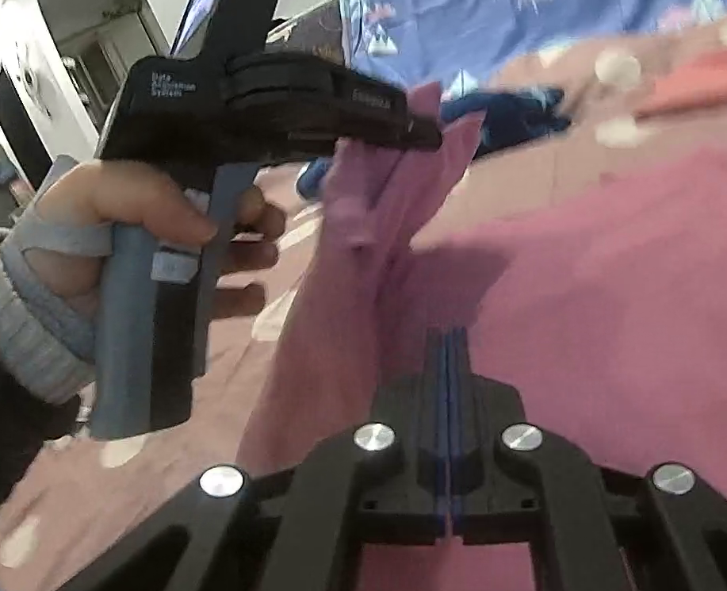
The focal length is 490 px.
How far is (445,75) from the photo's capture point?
3.654 feet

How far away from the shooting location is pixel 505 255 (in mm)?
310

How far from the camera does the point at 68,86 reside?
2.466 metres

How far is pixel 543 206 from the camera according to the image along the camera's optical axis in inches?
13.08

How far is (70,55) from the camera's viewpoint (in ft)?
10.320

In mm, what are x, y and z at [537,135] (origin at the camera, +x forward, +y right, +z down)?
(489, 191, -175)

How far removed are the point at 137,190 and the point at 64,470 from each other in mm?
400

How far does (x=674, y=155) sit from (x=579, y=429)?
225mm

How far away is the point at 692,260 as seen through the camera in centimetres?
21.1

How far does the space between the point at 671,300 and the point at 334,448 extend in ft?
0.640

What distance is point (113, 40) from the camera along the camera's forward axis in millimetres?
3338

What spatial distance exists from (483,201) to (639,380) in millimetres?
242

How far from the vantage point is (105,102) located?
3422 mm

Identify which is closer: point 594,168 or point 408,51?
point 594,168

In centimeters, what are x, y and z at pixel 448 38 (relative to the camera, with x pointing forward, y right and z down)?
(109.0, 20.3, -64.8)

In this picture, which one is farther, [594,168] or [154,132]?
[594,168]

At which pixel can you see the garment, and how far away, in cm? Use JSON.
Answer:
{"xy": [599, 308], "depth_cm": 23.2}

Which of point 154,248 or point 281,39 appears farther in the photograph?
point 281,39
